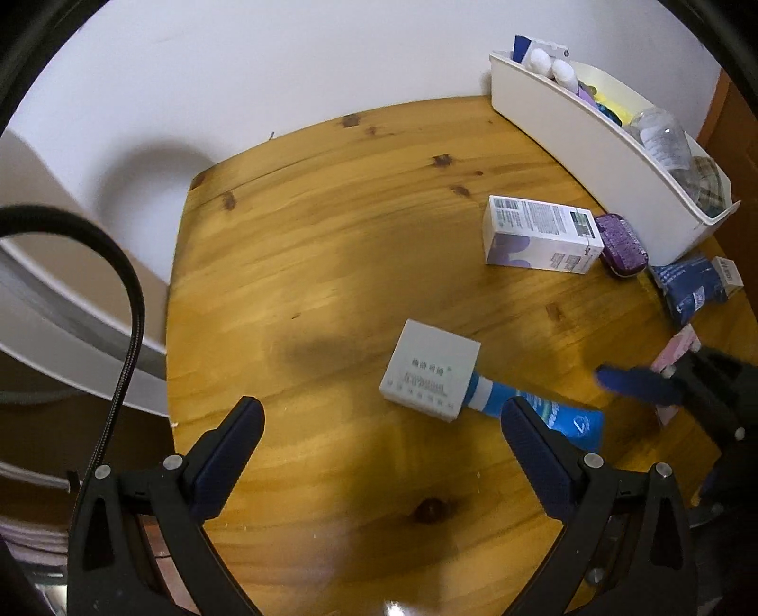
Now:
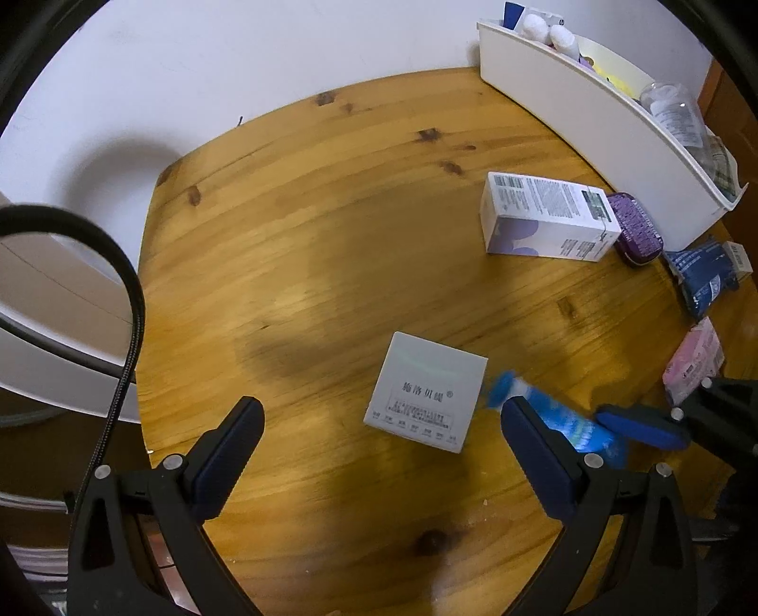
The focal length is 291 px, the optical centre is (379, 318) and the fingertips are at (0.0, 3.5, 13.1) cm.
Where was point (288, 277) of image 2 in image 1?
[316, 276]
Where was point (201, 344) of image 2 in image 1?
[231, 330]
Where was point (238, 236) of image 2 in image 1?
[270, 238]
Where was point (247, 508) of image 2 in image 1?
[262, 476]
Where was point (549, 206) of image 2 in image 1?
[539, 224]
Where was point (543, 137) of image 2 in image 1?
[545, 164]
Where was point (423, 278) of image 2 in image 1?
[432, 282]
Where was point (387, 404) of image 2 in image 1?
[399, 375]
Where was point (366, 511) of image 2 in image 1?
[374, 478]
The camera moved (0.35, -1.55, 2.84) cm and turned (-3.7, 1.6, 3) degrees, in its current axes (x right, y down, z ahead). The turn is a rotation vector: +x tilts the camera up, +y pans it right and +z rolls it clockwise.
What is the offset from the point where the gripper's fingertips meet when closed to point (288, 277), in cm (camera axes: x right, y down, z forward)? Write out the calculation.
In image 1: (316, 276)
Lens distortion: small
With the camera's turn undone = (316, 276) rotated by (3.7, -1.6, -3) degrees = (304, 260)
Shift in y = 260 - 277 = -17 px
Pixels from centre = 260 - 318 = -58 px
Depth = (focal length · move down - pixels from centre · move ahead) / shift = (291 · (-1.55) - (-58) · 2.84) / (-17) = (-451.05 - (-164.72)) / (-17) = -286.33 / (-17) = 16.8 cm
Right of the camera ≈ -5.5 cm
Down from the camera ≈ -2.4 cm
From the fingertips = (right, down, depth) - fingertips = (-5.5, -2.4, 16.8) - (0.0, 3.5, 13.1) = (-5.5, -5.9, 3.7) cm
Between the fingers? no
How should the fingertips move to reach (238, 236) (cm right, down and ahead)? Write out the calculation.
In image 1: (270, 238)
Lens distortion: too large to triangulate
Estimated depth ≈ 19.3 cm
Right of the camera ≈ -10.6 cm
Down from the camera ≈ -6.2 cm
From the fingertips = (right, down, depth) - fingertips = (-10.6, -6.2, 19.3) - (0.0, 3.5, 13.1) = (-10.6, -9.7, 6.2) cm
Between the fingers? no
